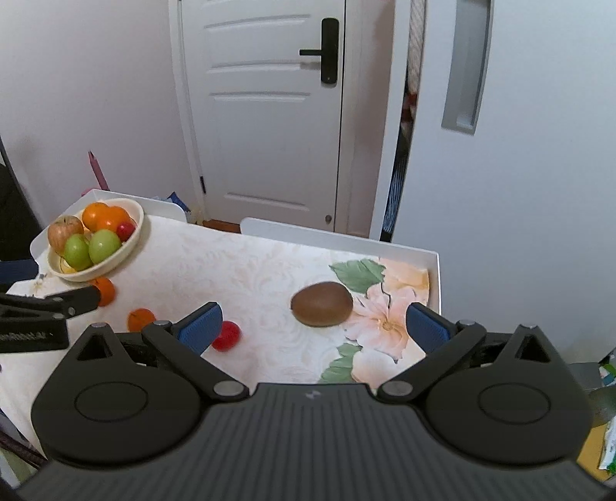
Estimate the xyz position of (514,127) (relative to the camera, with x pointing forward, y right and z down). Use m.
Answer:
(0.277, 0.256, -0.142)

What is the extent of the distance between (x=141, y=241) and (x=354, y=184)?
1.034 m

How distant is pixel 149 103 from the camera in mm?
1039

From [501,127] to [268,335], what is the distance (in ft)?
1.235

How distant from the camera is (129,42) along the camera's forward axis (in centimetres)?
78.7

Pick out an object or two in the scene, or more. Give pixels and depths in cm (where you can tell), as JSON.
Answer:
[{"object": "small red fruit", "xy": [226, 336]}, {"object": "brown kiwi", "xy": [321, 304], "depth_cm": 29.2}]

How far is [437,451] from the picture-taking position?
0.120 feet

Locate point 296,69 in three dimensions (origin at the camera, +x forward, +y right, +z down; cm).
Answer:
(101.8, -6.7, -68.6)

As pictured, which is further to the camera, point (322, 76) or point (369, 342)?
point (322, 76)

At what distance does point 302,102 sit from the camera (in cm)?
110.4

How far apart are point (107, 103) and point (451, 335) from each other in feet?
4.121

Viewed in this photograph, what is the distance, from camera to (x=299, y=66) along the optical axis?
1.008 m

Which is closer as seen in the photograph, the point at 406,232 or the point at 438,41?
the point at 438,41

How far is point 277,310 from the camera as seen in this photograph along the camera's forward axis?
1.049ft

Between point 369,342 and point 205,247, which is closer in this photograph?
point 369,342

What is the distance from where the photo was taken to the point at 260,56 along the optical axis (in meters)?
1.013

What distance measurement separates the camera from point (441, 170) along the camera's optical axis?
34.9cm

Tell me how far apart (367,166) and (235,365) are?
1098 mm
